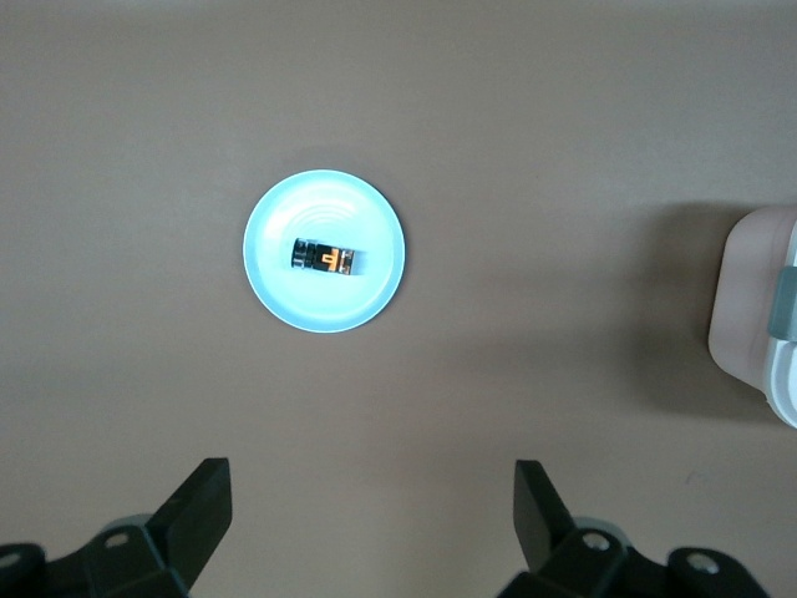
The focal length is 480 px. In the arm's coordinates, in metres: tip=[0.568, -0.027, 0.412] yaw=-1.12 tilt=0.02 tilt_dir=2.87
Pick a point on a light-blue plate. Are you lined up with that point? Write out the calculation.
Light-blue plate: at (333, 208)
Spot straight below the gripper: (398, 320)
Offset right in the image ≈ -0.074 m
Offset up in the image ≈ 0.132 m
Image right, in the arm's axes = (cos(yaw), sin(yaw)) = (cos(-1.12), sin(-1.12)) = (0.436, -0.900)
Image up, in the arm's axes = (-sin(yaw), cos(yaw)) = (0.900, 0.436)
Move = offset right * image right + offset up * image up = -0.074 * (0.436, -0.900) + 0.132 * (0.900, 0.436) = (0.087, 0.124) m
Target = tip + move = (0.568, -0.027) + (0.087, 0.124) = (0.655, 0.097) m
Distance to move = sqrt(0.087^2 + 0.124^2) = 0.151 m
Lined up (within 0.02 m)? 0.151 >= 0.02, so no
